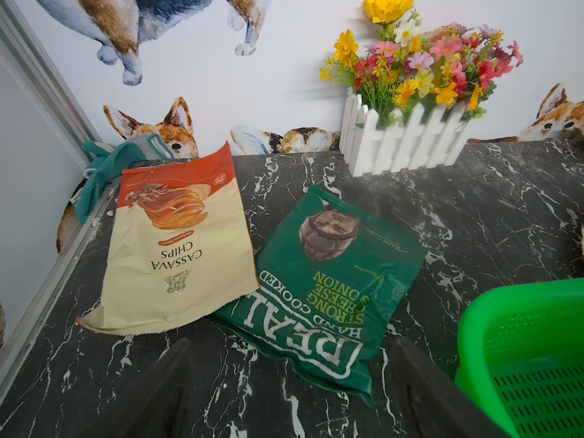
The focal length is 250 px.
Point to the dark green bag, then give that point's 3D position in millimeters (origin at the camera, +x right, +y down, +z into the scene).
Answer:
(323, 280), at (38, 68, 292)

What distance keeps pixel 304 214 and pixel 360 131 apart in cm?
15.5

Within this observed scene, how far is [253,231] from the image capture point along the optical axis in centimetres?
37.9

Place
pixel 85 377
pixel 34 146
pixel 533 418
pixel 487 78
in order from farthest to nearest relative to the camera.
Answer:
pixel 34 146, pixel 487 78, pixel 85 377, pixel 533 418

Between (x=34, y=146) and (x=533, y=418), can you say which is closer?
(x=533, y=418)

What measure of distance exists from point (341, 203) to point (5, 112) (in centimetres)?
47.5

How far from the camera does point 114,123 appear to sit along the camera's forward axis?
1.466 feet

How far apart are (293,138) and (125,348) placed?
41.0 cm

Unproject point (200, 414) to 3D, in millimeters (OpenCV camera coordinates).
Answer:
(-87, 175, 238)

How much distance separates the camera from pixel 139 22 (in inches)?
13.54

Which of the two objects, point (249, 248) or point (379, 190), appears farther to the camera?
point (379, 190)

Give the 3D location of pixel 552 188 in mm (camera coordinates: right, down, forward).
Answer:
(456, -51, 421)

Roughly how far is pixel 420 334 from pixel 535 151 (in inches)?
18.63

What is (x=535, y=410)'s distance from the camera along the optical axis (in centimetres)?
23.0

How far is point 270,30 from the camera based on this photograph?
0.364m

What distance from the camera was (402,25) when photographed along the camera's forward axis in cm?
34.0

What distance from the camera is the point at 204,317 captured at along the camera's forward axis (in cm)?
28.9

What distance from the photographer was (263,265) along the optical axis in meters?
0.295
